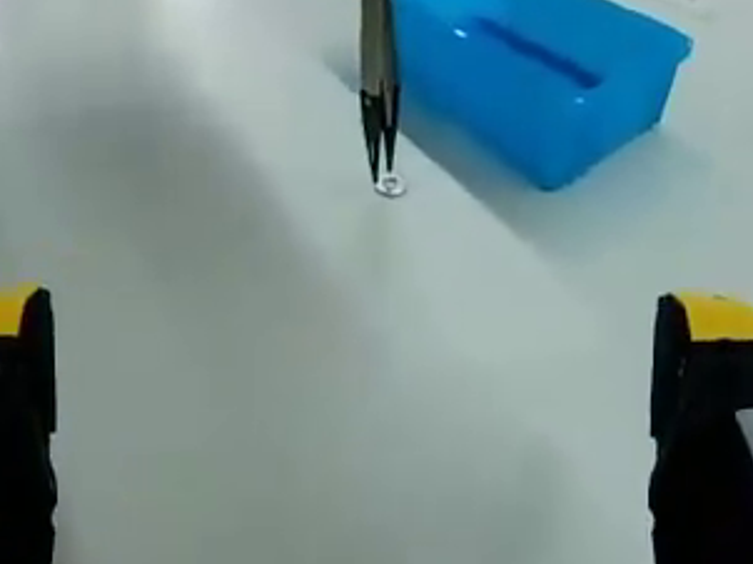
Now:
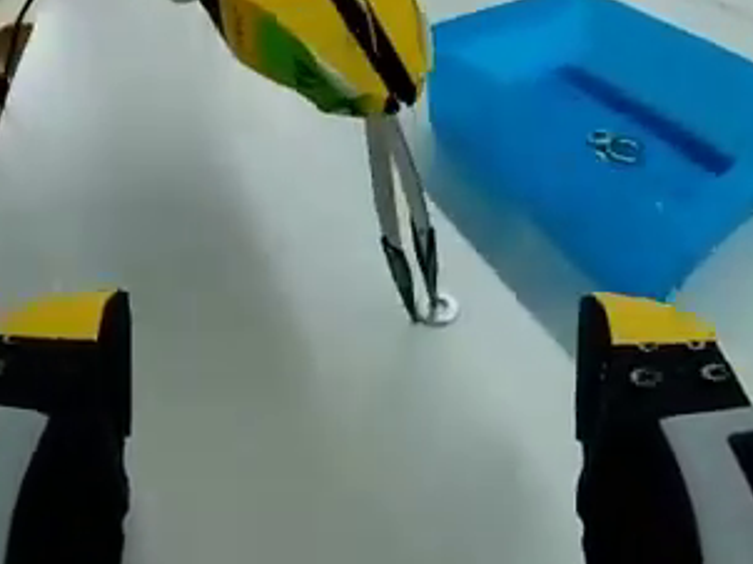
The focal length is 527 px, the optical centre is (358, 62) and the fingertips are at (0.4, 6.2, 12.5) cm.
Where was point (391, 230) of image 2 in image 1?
[370, 79]
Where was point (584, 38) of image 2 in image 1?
out of view
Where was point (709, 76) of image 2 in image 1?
[598, 23]
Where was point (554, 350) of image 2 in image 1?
[492, 225]
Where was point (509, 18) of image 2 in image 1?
out of view
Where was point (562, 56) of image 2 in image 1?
[483, 10]
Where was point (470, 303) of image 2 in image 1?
[414, 182]
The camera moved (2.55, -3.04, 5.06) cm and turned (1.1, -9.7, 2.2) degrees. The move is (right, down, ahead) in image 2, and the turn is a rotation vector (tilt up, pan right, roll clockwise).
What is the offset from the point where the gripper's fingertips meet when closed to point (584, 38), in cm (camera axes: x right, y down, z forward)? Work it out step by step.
Same point in image 1: out of view, so can't triangulate
Depth by eye ≈ 29.5 cm
Right of the camera ≈ 13.5 cm
Down from the camera ≈ -1.4 cm
From the fingertips = (right, down, depth) - fingertips = (13.5, -1.4, 29.5) - (0.4, 6.2, 12.5) = (13.1, -7.6, 17.0) cm
Would the fingertips close on that exact spot? no
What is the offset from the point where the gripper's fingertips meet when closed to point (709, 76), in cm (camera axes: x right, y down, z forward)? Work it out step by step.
Same point in image 1: (598, 23)
Lens distortion: too large to triangulate
Depth by eye ≈ 21.7 cm
Right of the camera ≈ 17.2 cm
Down from the camera ≈ 0.7 cm
From the fingertips = (right, down, depth) - fingertips = (17.2, 0.7, 21.7) - (0.4, 6.2, 12.5) = (16.8, -5.5, 9.2) cm
Would the fingertips close on that exact spot? no
